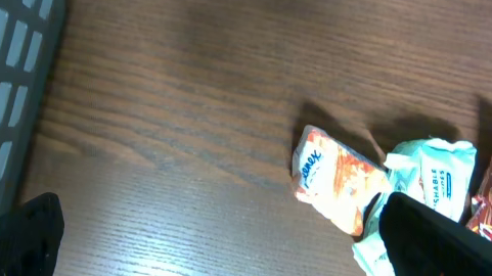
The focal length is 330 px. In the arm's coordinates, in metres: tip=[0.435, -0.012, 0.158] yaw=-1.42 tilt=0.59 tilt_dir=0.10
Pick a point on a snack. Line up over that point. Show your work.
Snack: at (339, 180)
Spot straight below the gripper: (211, 165)
Error right in the image: about 0.084 m
Error up in the image: about -0.006 m
Image right, in the arm's axes = (cos(yaw), sin(yaw)) = (cos(-1.42), sin(-1.42)) = (0.150, -0.989)
Image up, in the arm's axes = (-sin(yaw), cos(yaw)) = (0.989, 0.150)
Move = error right * image right + error up * image up = 0.084 * (0.150, -0.989) + (-0.006) * (0.989, 0.150) = (0.007, -0.084) m
Goal = tip + move = (0.435, -0.012) + (0.007, -0.084) = (0.442, -0.096) m
Length of the move = sqrt(0.007^2 + (-0.084)^2) = 0.084 m
Lined up to begin with (within 0.02 m)? 0.084 >= 0.02, so no
